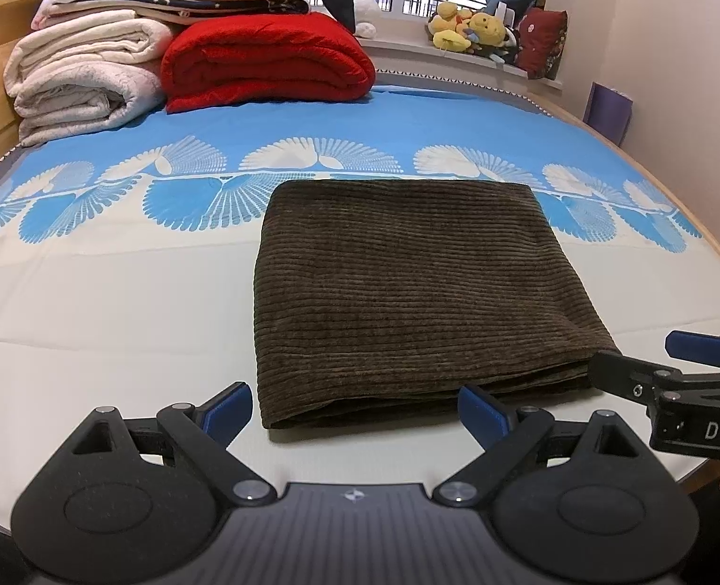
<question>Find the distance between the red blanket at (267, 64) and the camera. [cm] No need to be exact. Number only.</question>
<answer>72</answer>
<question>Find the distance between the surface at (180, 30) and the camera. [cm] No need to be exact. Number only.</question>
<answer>68</answer>
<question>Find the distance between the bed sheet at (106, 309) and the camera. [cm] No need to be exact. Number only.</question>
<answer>30</answer>
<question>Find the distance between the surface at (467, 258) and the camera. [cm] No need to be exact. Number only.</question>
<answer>33</answer>
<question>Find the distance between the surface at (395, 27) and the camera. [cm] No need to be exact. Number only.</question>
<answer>121</answer>
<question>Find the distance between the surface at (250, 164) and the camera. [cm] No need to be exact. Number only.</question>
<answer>55</answer>
